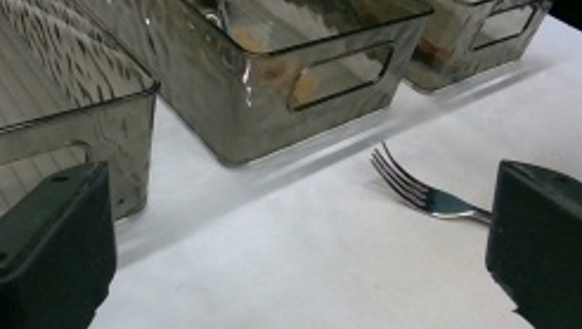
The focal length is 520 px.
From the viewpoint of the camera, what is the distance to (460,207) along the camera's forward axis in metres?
0.308

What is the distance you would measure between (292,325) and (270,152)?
0.365 feet

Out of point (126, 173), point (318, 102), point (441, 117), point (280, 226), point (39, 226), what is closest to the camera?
point (39, 226)

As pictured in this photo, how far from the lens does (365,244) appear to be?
10.84 inches

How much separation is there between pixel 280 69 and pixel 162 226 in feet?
0.322

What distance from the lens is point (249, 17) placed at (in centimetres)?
43.0

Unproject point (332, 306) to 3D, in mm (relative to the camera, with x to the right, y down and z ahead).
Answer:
(19, 66, 243)

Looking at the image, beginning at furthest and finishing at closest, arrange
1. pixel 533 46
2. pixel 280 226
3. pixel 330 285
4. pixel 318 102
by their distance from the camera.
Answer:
pixel 533 46, pixel 318 102, pixel 280 226, pixel 330 285

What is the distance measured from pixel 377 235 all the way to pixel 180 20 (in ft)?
0.520

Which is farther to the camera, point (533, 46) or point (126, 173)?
point (533, 46)

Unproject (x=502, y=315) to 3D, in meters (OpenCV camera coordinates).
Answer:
(0.104, 0.075, 0.261)

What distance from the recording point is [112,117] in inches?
7.87

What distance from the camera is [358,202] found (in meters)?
0.298

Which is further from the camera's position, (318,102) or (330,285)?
(318,102)

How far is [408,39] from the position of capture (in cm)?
32.5

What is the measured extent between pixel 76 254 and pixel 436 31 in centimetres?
34.2

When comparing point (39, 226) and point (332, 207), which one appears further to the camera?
point (332, 207)

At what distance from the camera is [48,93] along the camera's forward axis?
12.00 inches

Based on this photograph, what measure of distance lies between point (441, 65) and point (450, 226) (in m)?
0.138

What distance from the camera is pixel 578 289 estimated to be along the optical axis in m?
0.078

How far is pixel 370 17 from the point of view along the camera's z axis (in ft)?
1.205

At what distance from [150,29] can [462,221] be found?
21.8cm

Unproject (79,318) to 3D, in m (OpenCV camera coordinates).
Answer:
(-0.034, 0.024, 0.080)
